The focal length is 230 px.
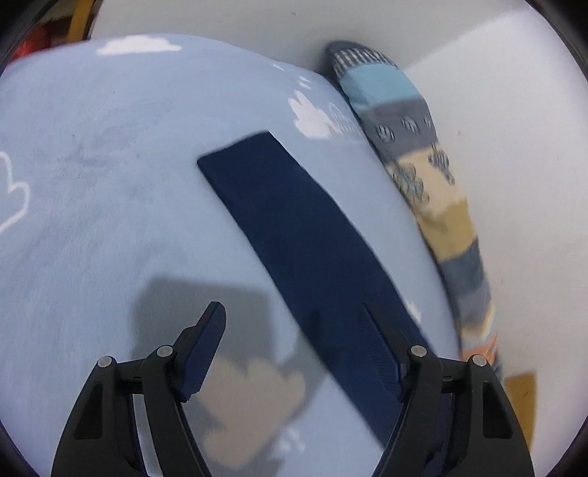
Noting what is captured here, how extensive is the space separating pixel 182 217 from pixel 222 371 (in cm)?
11.8

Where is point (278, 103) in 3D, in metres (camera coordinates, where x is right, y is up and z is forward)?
(-0.025, 0.223, 0.302)

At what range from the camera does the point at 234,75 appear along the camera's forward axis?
0.260m

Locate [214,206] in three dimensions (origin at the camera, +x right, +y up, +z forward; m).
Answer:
(-0.066, 0.034, 0.179)

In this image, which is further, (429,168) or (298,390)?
(429,168)

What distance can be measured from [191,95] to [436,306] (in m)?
0.625

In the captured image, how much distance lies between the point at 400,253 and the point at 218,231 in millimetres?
347

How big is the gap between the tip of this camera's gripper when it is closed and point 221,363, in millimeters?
70

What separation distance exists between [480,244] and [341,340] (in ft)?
3.385

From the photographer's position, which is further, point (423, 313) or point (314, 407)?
point (423, 313)

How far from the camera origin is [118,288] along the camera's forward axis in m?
0.110

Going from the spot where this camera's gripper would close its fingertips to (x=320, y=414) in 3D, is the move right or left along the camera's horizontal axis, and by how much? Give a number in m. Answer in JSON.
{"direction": "right", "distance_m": 0.026}

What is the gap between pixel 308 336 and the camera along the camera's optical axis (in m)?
0.195

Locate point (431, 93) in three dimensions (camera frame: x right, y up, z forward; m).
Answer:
(0.615, 0.685, 0.696)

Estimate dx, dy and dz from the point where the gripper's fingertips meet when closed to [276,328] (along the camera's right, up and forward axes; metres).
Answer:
(-0.014, -0.034, 0.049)

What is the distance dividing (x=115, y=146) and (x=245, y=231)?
5.48 inches

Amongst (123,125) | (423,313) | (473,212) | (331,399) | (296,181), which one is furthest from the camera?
(473,212)

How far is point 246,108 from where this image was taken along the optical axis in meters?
0.250

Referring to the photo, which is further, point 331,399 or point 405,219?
point 405,219

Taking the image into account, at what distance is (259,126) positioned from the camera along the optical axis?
10.01 inches

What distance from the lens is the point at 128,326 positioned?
0.351 ft

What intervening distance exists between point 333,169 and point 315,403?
314 millimetres

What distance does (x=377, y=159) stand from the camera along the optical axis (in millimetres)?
496

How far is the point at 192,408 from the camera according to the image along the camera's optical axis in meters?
0.111

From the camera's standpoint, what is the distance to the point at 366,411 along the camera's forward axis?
0.660 ft

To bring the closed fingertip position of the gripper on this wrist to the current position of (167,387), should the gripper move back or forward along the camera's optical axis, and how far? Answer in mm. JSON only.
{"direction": "back", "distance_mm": 79}

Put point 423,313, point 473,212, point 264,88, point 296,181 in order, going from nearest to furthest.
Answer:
1. point 296,181
2. point 264,88
3. point 423,313
4. point 473,212
